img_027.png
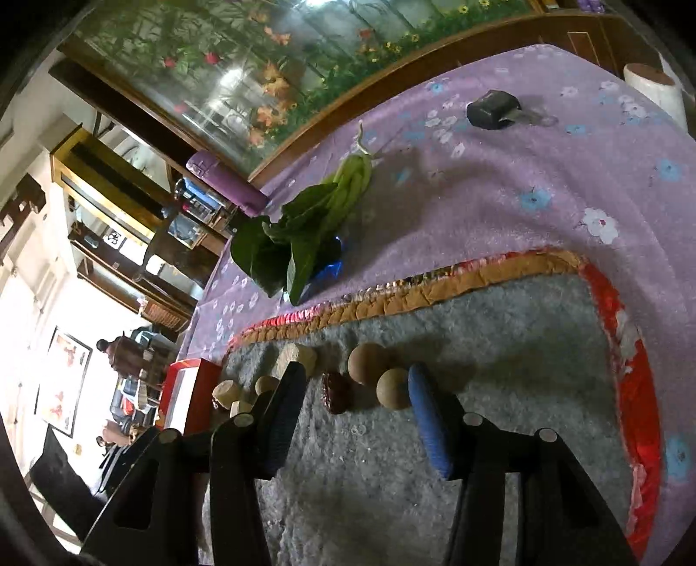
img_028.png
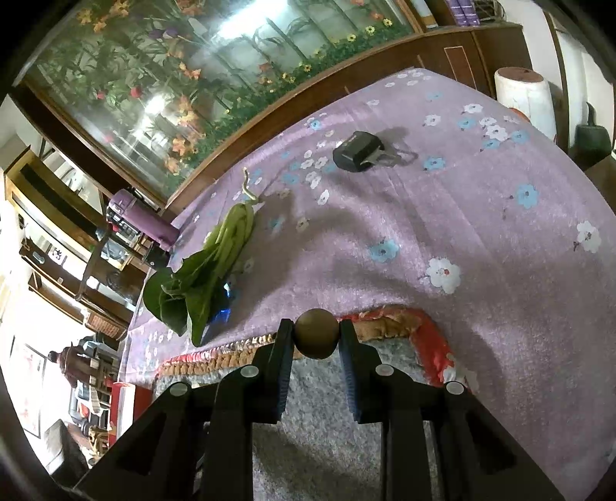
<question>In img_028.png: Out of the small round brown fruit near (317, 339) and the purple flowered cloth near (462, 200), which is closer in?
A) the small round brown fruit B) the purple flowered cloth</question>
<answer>A)</answer>
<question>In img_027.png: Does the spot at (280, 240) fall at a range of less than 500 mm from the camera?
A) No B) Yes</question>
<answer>B)</answer>
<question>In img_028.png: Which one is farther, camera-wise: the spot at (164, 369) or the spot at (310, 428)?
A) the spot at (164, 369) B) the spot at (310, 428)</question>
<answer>A)</answer>
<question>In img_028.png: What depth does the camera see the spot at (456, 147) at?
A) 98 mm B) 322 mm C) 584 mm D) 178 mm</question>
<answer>D)</answer>
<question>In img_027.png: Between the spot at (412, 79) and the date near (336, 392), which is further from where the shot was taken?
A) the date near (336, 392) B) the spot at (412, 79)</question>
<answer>B)</answer>
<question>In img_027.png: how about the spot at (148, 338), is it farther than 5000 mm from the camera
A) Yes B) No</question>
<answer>B)</answer>
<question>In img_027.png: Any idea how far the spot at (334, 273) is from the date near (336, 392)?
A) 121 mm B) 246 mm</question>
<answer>A)</answer>
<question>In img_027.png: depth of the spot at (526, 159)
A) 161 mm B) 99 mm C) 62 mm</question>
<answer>A)</answer>
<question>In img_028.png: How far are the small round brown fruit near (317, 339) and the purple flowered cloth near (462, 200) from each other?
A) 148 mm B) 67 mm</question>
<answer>A)</answer>
